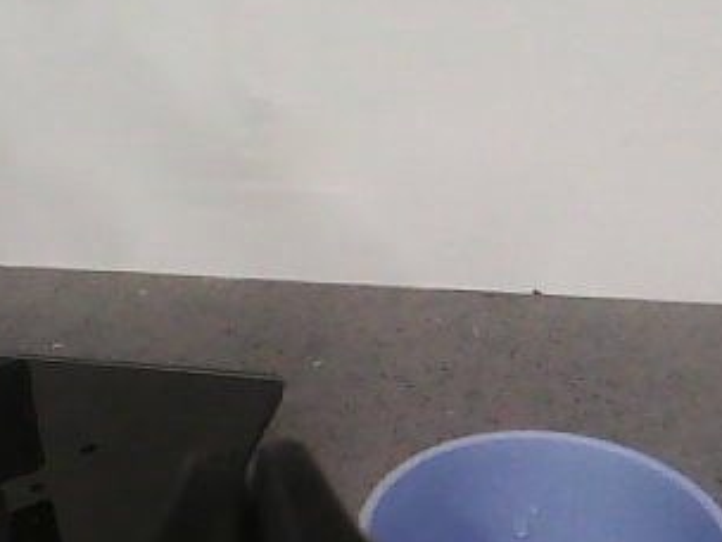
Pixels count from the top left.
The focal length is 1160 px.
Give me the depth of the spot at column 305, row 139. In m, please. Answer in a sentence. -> The camera is 0.582 metres from the spot at column 305, row 139.
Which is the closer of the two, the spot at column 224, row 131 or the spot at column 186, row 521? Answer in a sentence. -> It's the spot at column 186, row 521.
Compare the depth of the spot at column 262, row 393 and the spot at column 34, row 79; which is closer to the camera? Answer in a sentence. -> The spot at column 262, row 393 is closer.
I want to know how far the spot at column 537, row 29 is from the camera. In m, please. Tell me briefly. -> Depth: 0.532 metres.
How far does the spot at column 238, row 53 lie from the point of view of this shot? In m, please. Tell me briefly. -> Looks like 0.567 metres.
